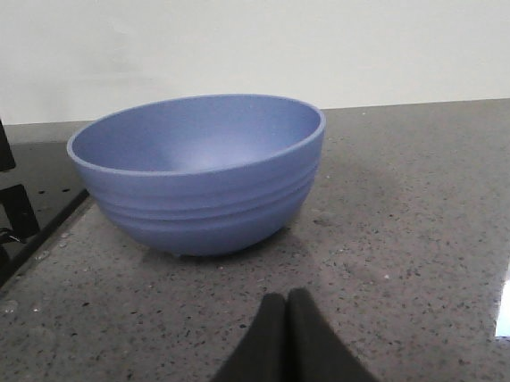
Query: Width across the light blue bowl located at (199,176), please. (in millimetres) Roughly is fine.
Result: 118
